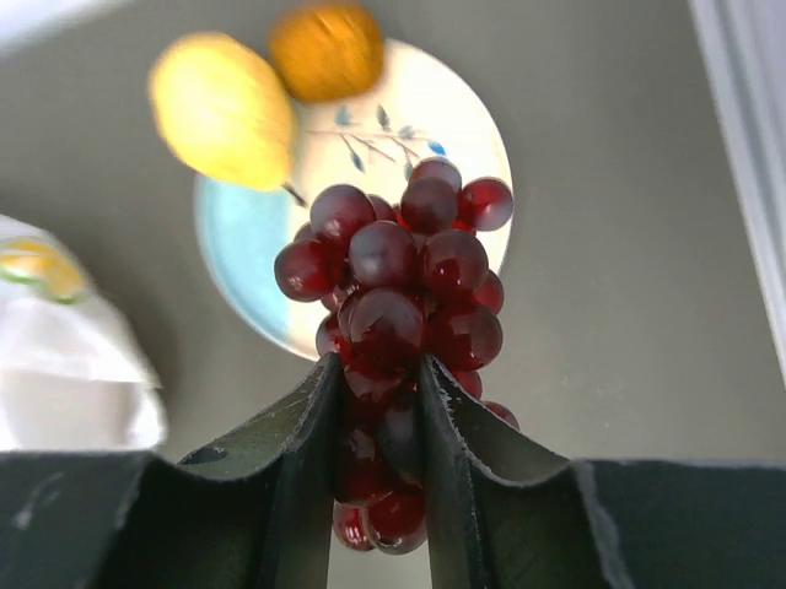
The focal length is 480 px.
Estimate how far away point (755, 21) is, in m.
0.272
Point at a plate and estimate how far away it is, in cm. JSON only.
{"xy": [473, 147], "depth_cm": 29.8}
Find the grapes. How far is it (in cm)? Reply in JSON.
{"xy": [393, 282], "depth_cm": 14.4}
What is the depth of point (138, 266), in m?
0.357
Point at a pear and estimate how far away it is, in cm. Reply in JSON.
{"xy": [221, 111], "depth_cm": 25.3}
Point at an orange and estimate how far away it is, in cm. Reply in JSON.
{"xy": [326, 49], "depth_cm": 26.3}
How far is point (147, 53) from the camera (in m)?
0.340
